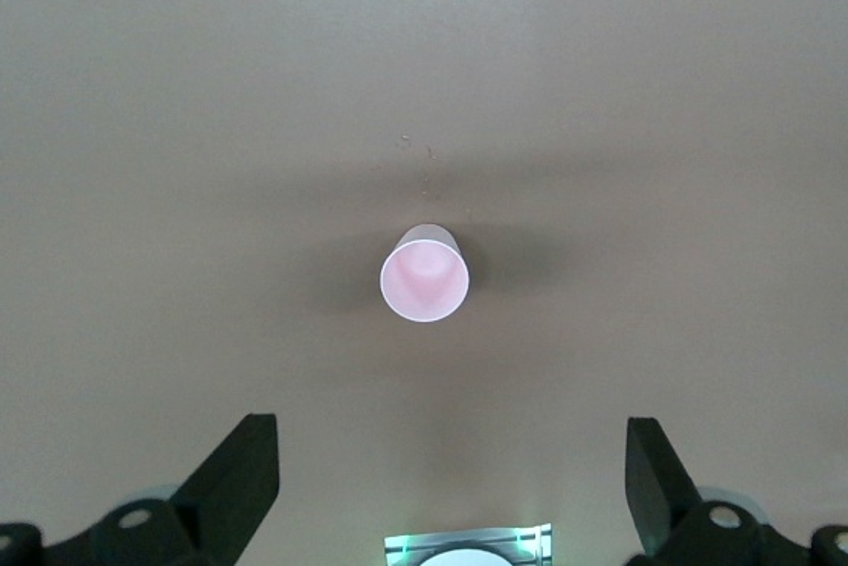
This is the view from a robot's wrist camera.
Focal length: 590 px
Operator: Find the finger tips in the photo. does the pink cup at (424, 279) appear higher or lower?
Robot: In the photo, the pink cup at (424, 279) appears higher than the finger tips.
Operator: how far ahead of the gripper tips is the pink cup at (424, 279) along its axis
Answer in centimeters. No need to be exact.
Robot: Roughly 38 centimeters.
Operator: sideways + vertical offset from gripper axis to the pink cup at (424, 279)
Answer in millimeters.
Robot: The sideways and vertical offset from the gripper's axis to the pink cup at (424, 279) is 53 millimeters to the left and 38 millimeters down.
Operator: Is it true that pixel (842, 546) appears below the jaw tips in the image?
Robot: Yes.
